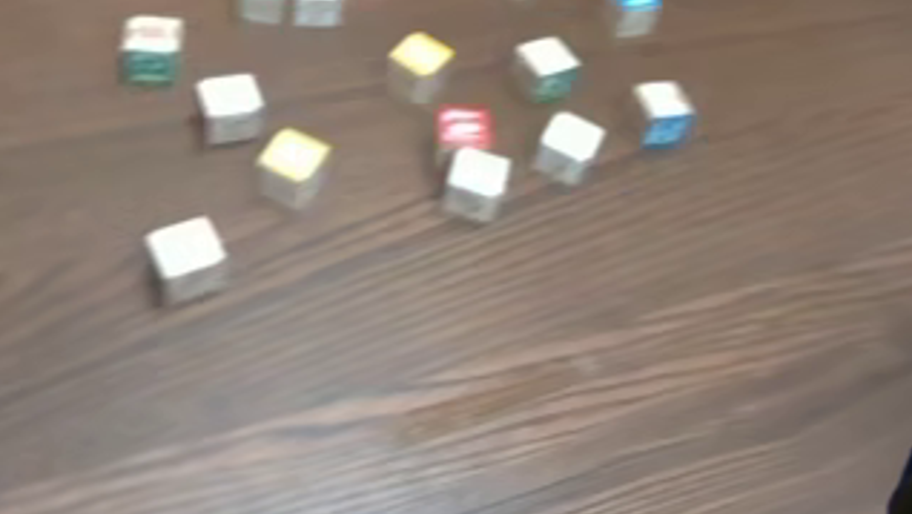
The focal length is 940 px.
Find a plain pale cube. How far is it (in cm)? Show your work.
Pixel: (480, 170)
Edges: (464, 218), (486, 152)
Apparent span = sqrt((486 - 464)^2 + (218 - 152)^2) = 70 px
Physical span ≈ 4.1 cm
Distance = focal length * physical span / apparent span = 940 * 4.1 / 70 = 55.1 cm
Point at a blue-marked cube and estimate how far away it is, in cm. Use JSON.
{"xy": [632, 1], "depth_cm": 69.3}
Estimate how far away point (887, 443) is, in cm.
51.7
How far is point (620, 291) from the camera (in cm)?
55.4
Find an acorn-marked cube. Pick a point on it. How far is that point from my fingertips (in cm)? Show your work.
Where the fingertips would meet: pixel (380, 493), depth ≈ 9.5 cm
Acorn-marked cube: pixel (187, 251), depth ≈ 48.6 cm
Forward = object depth - fingertip depth = 48.6 - 9.5 = 39.1 cm
Right of the fingertips ≈ -10.4 cm
Down from the fingertips ≈ 1.2 cm
Distance = sqrt(forward^2 + right^2 + down^2) = sqrt(39.1^2 + (-10.4)^2 + 1.2^2) = 40.5 cm
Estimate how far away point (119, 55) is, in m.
0.61
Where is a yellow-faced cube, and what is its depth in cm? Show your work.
Pixel: (423, 55)
Edges: (405, 99), (429, 35)
Apparent span = sqrt((429 - 405)^2 + (99 - 35)^2) = 68 px
Physical span ≈ 4.6 cm
Distance = focal length * physical span / apparent span = 940 * 4.6 / 68 = 63.6 cm
